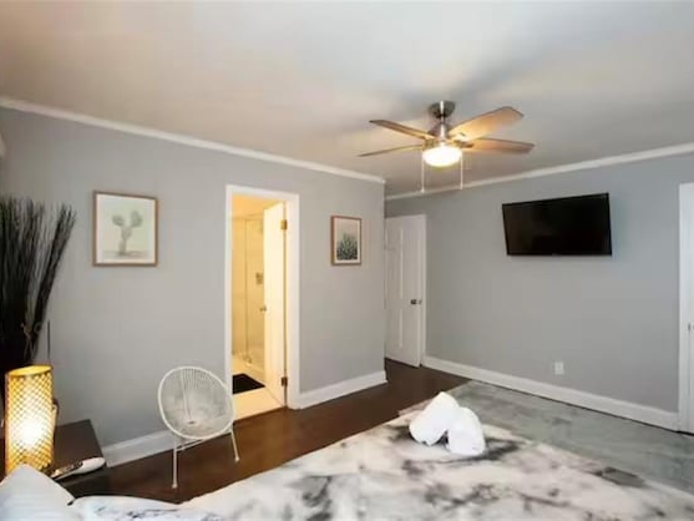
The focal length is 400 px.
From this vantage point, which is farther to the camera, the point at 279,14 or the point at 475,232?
the point at 475,232

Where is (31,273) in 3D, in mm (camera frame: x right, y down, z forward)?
(-1858, 77, 2323)

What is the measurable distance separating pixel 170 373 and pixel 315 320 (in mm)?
1582

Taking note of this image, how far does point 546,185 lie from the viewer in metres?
4.16

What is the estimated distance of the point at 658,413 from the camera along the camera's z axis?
3491mm

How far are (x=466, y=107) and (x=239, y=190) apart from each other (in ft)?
6.41

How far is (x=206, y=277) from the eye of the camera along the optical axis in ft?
10.6

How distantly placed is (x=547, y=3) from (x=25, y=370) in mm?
2628

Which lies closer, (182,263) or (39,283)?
(39,283)

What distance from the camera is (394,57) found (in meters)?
1.85

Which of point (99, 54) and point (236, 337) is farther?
point (236, 337)

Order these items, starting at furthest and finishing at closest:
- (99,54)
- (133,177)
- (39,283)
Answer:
1. (133,177)
2. (39,283)
3. (99,54)

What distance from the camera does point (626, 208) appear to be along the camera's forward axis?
366 centimetres

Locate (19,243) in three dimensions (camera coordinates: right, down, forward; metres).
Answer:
(-1.85, -0.10, 2.22)

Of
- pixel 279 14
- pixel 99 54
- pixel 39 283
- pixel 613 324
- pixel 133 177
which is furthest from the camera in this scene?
pixel 613 324

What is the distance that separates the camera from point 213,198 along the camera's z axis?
10.7 feet

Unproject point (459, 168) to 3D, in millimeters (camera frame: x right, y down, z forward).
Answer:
(1151, -943, 4107)

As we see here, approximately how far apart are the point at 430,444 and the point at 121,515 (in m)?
1.30

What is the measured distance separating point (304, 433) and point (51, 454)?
1971 mm

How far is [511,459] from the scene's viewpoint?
1.77 metres

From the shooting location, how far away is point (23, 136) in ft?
7.94

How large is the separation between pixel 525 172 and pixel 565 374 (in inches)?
83.9

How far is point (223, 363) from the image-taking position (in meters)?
3.32
